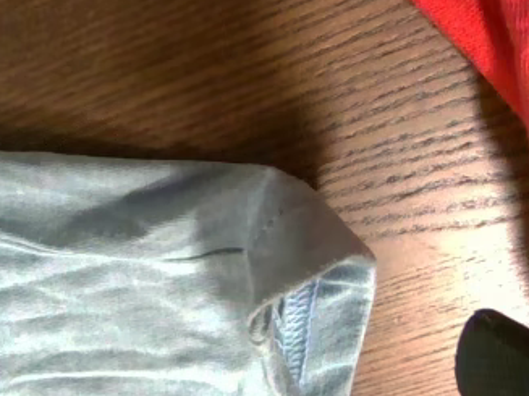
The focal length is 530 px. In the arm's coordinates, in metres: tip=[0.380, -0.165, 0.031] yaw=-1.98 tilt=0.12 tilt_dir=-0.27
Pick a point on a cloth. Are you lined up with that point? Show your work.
Cloth: at (159, 280)
Spot straight below the gripper: (220, 232)
Offset right in the picture ≈ -0.016 m
Offset up in the picture ≈ -0.013 m
Picture right, in the arm's axes = (cos(yaw), sin(yaw)) = (cos(-1.98), sin(-1.98)) = (-0.398, -0.917)
Picture up, in the arm's axes = (-sin(yaw), cos(yaw)) = (0.917, -0.398)
Move = offset right × picture right + offset up × picture up = -0.016 × (-0.398, -0.917) + (-0.013) × (0.917, -0.398) = (-0.006, 0.020) m
Target = tip + move = (0.380, -0.165) + (-0.006, 0.020) = (0.374, -0.145) m
Distance to move = √((-0.006)² + 0.020²) = 0.021 m
Lined up (within 0.02 m)? 0.021 ≥ 0.02, so no
